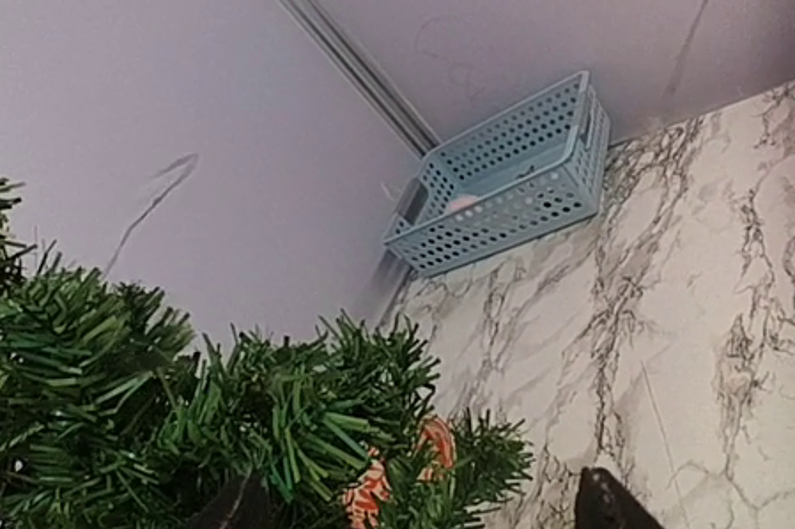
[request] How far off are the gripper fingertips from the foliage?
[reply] 13.9cm
